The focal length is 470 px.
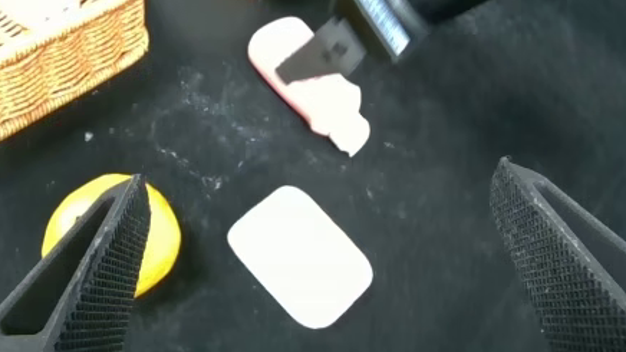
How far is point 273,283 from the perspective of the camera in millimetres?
287

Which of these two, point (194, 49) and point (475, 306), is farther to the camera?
point (194, 49)

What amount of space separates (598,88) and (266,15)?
1.111 ft

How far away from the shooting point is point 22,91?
0.267 m

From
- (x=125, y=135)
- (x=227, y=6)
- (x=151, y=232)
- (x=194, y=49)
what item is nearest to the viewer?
(x=151, y=232)

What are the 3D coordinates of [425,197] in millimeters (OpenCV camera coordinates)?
(85, 17, 361)

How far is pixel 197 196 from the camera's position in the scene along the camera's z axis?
0.305 meters

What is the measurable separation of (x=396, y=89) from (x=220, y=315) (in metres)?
0.240

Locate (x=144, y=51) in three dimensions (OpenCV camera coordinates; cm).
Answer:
(-12.5, -9.2, 34.0)

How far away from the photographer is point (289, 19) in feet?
1.202

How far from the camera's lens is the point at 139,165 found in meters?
0.302

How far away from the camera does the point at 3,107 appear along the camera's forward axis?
26.4 centimetres

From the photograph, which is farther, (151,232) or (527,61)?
(527,61)

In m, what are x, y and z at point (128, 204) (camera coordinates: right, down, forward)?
(-0.042, 0.007, 0.103)

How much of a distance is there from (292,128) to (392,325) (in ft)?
0.517

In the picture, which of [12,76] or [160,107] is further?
[160,107]

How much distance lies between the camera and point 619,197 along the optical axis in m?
0.424

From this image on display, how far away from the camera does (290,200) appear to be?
31.3 centimetres

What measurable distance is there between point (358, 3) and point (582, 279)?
19.4cm

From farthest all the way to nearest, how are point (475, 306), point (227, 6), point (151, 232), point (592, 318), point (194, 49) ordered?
1. point (227, 6)
2. point (194, 49)
3. point (475, 306)
4. point (151, 232)
5. point (592, 318)

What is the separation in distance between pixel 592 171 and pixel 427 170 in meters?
0.168

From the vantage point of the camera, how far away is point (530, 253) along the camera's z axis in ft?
0.343

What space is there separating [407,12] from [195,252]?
0.610 ft
